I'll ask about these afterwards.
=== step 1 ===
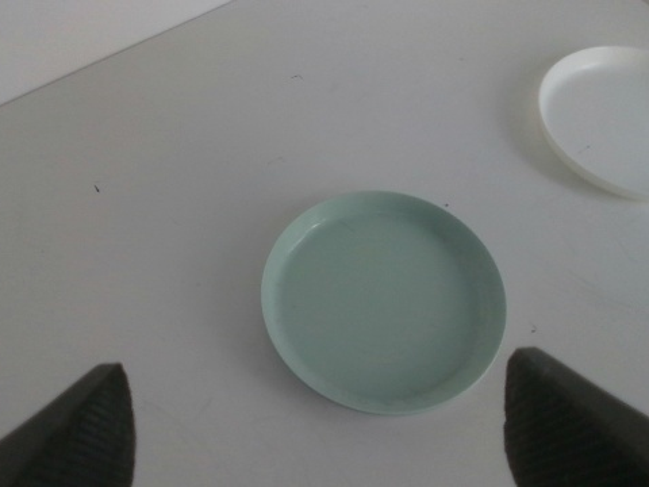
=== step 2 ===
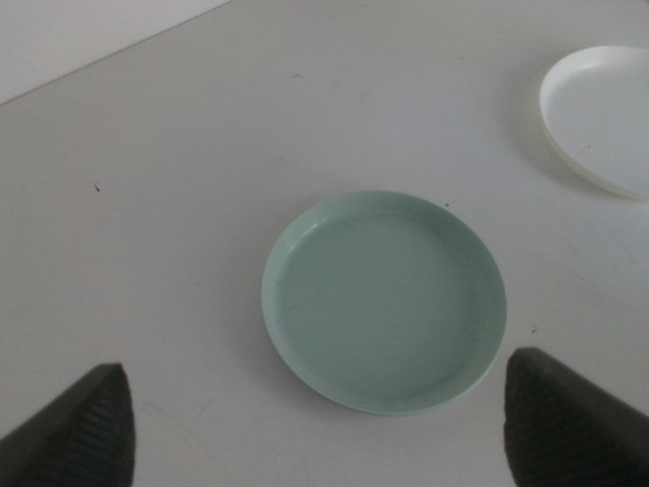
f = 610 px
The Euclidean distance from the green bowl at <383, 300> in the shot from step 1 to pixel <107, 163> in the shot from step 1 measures 292mm.
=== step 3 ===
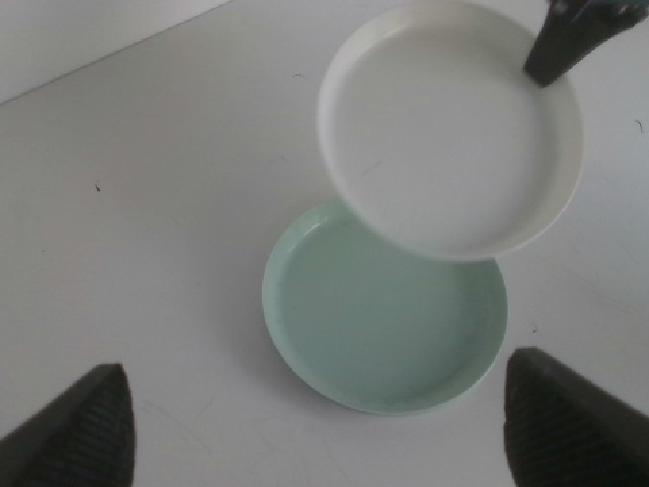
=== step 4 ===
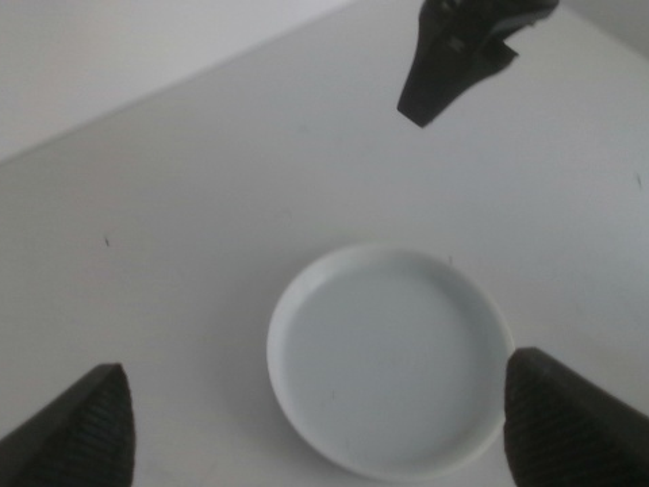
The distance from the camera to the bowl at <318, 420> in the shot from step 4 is 459mm.
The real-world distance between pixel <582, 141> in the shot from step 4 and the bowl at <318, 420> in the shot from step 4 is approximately 432mm.
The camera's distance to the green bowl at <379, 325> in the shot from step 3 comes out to 489mm.
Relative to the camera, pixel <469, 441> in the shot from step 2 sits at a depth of 441mm.
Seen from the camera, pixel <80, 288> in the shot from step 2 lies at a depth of 492mm.
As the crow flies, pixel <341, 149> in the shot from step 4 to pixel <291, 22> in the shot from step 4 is 170mm.
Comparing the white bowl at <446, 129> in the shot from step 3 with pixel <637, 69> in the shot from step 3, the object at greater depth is pixel <637, 69> in the shot from step 3.
